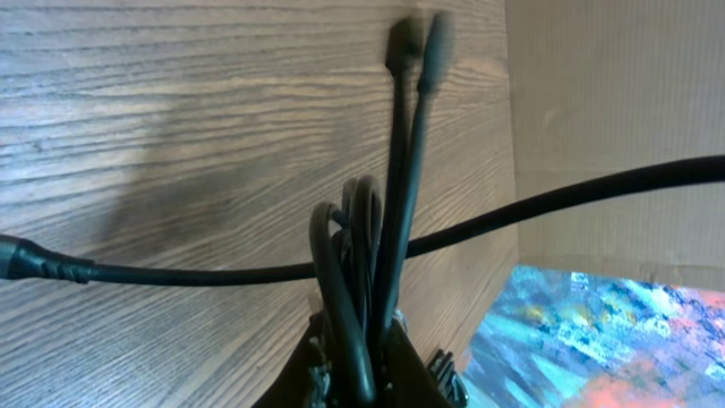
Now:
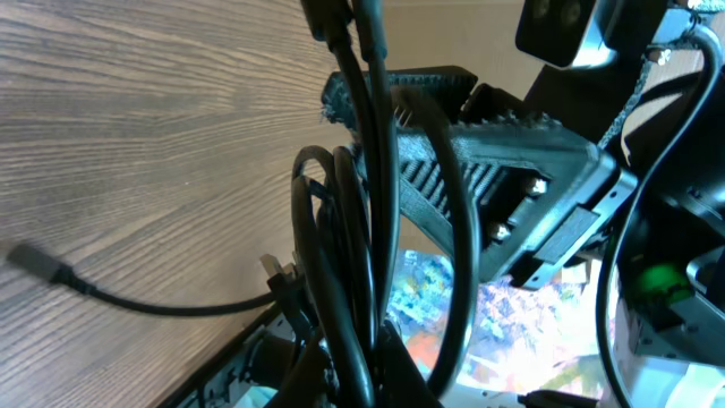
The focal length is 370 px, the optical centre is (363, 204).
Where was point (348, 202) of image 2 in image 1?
moved
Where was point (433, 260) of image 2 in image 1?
[614, 283]
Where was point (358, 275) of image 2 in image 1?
on the gripper
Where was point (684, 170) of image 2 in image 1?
moved
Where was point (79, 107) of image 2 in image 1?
[109, 223]
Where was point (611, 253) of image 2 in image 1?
moved
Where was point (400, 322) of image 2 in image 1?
[571, 360]
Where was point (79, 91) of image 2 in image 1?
[105, 200]
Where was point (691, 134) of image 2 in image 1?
moved
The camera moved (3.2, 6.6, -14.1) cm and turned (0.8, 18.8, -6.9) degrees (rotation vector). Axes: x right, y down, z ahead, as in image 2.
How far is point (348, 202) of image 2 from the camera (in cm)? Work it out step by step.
Match in image 1: it moved, so can't triangulate
Depth by eye ≈ 8.9 cm
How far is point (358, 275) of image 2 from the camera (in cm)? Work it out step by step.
Match in image 1: it moves with the camera, so can't triangulate
Depth by eye ≈ 8.4 cm
